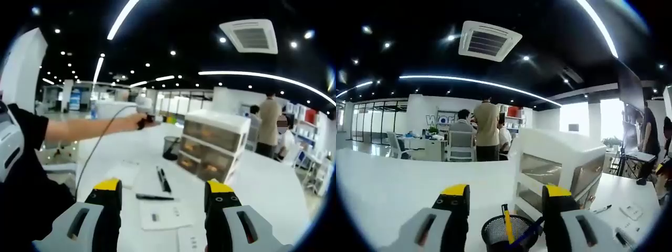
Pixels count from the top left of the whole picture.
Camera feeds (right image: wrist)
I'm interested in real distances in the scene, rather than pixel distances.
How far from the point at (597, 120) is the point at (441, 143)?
About 537 cm
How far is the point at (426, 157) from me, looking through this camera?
About 196 cm
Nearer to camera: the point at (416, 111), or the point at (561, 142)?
The point at (561, 142)
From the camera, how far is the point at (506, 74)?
About 318 cm
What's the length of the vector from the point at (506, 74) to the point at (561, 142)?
About 358 cm
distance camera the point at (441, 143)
About 212 cm
